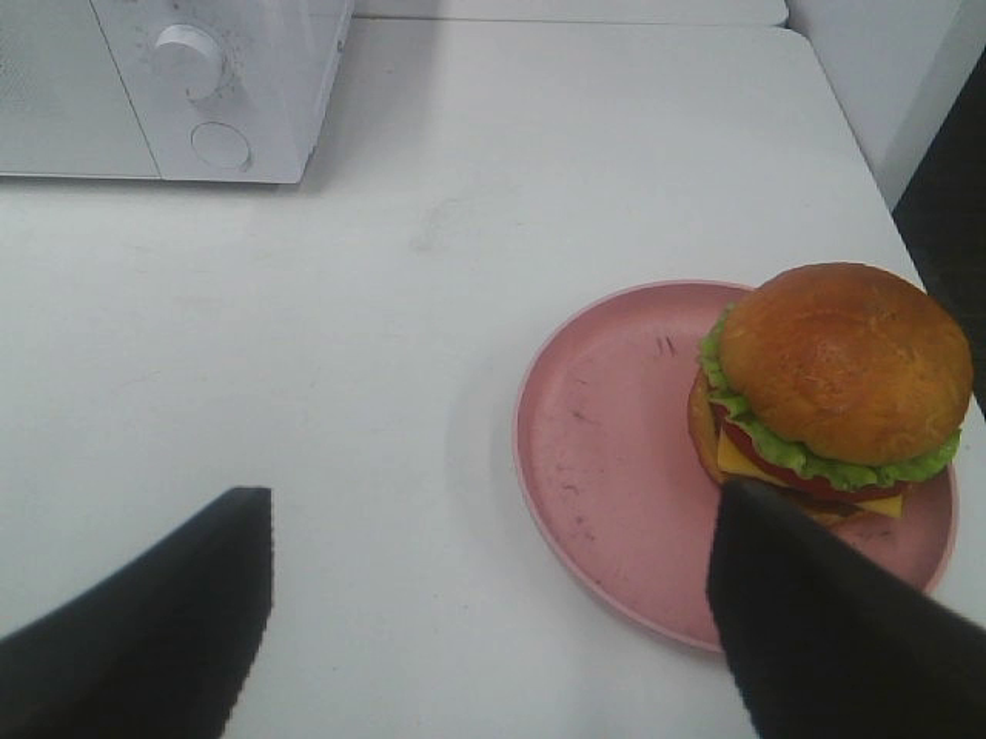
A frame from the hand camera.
direct distance the round button near (x=221, y=145)–the microwave near (x=120, y=88) (cm): 6.2
the round button near (x=221, y=145) breadth (cm): 3.5
farther target (the burger, the plate): plate
